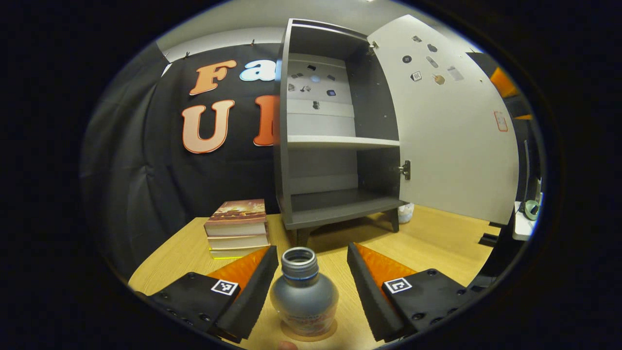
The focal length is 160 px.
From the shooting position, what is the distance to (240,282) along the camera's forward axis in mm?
74

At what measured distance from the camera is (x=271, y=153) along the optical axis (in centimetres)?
67.7

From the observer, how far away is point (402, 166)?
391 mm

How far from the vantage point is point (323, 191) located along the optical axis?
0.61 meters

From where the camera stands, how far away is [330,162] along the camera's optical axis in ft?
1.98

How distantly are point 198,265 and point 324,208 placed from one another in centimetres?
40.3

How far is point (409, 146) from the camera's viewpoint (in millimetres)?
364

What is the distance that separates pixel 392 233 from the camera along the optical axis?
44.0 centimetres

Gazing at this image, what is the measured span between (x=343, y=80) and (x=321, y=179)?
56.2 centimetres

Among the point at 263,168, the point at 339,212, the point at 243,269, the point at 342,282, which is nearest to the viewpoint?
the point at 243,269

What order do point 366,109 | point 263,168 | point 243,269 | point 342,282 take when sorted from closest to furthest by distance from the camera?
point 243,269 < point 342,282 < point 366,109 < point 263,168

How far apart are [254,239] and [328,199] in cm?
26.7

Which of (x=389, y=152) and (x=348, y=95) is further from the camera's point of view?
(x=348, y=95)

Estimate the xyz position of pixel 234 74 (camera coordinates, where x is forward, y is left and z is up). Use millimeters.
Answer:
(610, 424, 666)

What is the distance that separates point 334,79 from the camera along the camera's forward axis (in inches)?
23.69

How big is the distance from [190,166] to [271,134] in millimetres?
463

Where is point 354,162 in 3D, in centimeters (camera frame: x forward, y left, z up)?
(62.8, -18.8, 7.3)

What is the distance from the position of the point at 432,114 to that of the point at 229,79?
93.4cm

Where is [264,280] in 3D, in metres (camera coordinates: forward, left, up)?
(0.091, 0.035, -0.089)

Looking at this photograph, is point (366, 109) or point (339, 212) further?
point (366, 109)

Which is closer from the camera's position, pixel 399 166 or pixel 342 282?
pixel 342 282

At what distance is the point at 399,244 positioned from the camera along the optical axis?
0.37 m

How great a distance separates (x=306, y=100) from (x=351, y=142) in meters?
0.37
